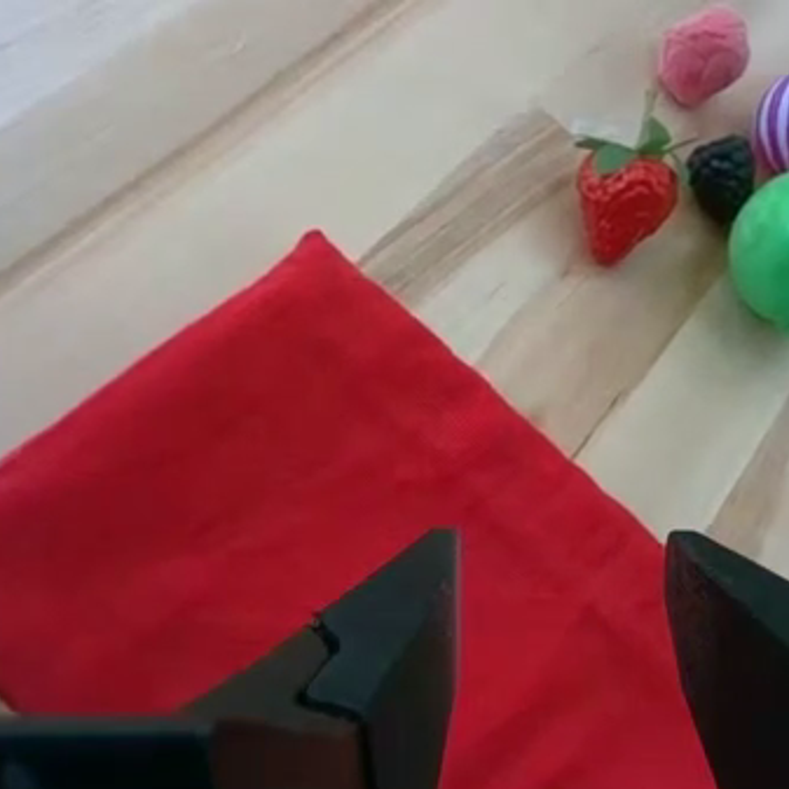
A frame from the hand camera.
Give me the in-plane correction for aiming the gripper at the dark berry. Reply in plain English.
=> Before approaching the dark berry, the arm must first move 7 cm to the right and 5 cm up.
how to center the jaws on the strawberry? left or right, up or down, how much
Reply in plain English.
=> Aiming the tool tip at the strawberry without moving forward requires 3 cm to the right and 4 cm up.
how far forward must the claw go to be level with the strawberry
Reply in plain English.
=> The gripper's remaining advance to be level with the strawberry is 16 cm.
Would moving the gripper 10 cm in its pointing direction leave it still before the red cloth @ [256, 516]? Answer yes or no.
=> No
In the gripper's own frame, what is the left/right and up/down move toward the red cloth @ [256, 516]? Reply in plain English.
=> Aligning the claw with the red cloth @ [256, 516] in the gripper's own frame takes 7 cm to the left and 3 cm down.
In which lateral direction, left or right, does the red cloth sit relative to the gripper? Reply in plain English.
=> With respect to the fingers, the red cloth is located on the left.
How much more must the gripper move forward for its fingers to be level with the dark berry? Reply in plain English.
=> The forward distance from the fingertips along the approach axis to the dark berry is 19 cm.
